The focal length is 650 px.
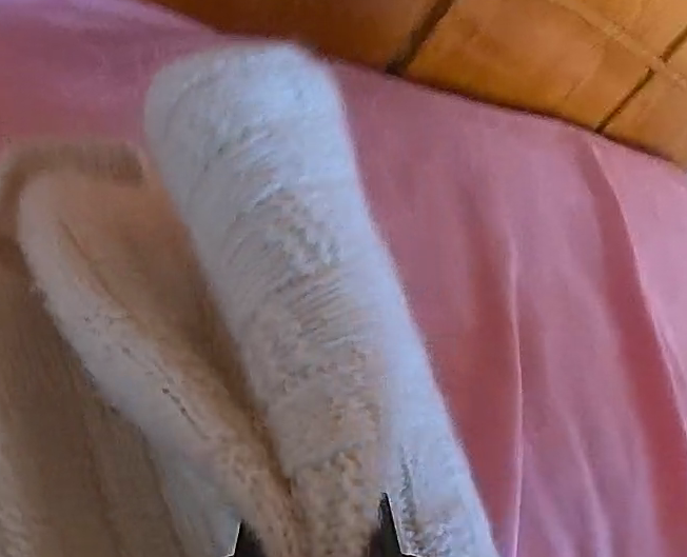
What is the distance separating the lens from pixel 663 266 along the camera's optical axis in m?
0.579

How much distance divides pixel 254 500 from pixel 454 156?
41.8 centimetres

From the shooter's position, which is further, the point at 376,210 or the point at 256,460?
the point at 376,210

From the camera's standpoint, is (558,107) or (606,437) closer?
(606,437)

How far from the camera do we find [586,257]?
49.4 centimetres

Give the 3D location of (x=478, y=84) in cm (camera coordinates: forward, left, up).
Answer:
(65.0, -14.2, 20.6)

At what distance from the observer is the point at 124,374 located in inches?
4.98

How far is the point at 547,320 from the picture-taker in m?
0.406

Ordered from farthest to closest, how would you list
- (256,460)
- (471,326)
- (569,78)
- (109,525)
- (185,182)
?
(569,78) → (471,326) → (109,525) → (185,182) → (256,460)

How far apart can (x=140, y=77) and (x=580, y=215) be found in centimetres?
37.9

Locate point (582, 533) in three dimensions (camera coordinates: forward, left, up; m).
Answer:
(0.307, -0.129, -0.132)

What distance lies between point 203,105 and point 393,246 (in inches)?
9.63

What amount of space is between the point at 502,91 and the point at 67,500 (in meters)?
0.622

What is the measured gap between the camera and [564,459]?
334mm

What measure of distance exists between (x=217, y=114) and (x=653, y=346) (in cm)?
41.3

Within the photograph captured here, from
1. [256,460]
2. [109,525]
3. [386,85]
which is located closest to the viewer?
[256,460]

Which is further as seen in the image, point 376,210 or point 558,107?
point 558,107

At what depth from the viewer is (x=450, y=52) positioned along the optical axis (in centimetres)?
59.5

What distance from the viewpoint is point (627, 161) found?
2.367 ft

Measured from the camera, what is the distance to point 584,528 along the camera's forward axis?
310 mm

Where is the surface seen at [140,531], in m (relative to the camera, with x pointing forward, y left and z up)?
(0.180, 0.062, -0.077)

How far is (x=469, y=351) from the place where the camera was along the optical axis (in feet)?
1.146

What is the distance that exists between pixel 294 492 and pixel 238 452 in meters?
0.013
